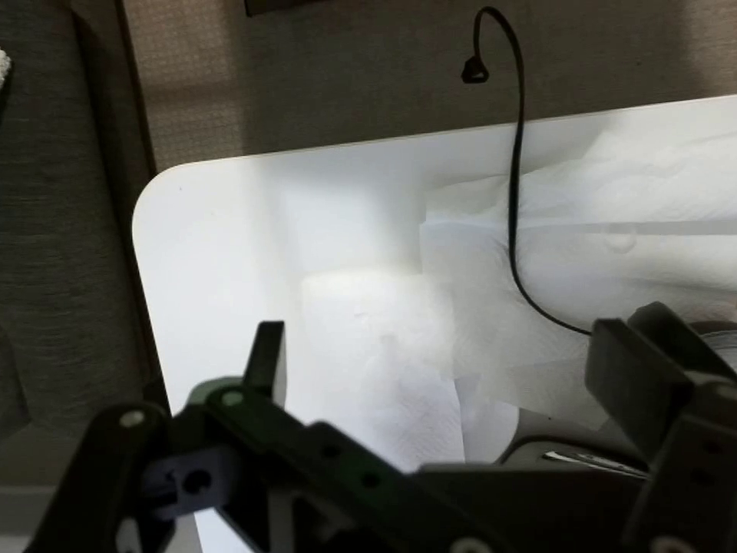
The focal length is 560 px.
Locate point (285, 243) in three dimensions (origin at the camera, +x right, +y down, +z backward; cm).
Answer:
(-8.7, -3.4, -58.2)

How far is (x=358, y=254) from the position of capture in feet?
1.871

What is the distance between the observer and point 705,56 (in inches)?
45.01

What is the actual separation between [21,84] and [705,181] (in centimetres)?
105.9

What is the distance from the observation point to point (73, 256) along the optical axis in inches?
41.60

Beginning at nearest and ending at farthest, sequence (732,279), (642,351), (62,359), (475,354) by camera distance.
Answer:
1. (642,351)
2. (732,279)
3. (475,354)
4. (62,359)

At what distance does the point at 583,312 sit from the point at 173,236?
0.425 meters

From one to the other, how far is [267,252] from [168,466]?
1.608 feet

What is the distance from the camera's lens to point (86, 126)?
42.16 inches

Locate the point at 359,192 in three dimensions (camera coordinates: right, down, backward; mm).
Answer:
(-9, -83, -554)

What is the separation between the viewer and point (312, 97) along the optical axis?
48.80 inches

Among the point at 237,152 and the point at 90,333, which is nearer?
the point at 90,333

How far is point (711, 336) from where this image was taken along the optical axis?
1.593ft

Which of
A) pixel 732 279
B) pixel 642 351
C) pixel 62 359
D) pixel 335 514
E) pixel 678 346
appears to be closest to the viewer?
pixel 335 514

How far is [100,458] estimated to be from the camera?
0.093m

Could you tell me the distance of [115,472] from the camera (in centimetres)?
9.0

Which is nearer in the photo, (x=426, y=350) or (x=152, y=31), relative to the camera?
(x=426, y=350)

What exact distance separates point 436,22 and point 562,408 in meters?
0.876

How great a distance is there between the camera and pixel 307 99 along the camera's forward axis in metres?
1.241

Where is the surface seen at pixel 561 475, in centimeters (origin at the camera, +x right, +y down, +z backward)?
(3.3, 3.4, -9.8)

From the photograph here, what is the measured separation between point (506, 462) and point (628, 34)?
36.98 inches

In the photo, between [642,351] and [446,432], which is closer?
[642,351]

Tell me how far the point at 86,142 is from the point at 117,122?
15.0 centimetres
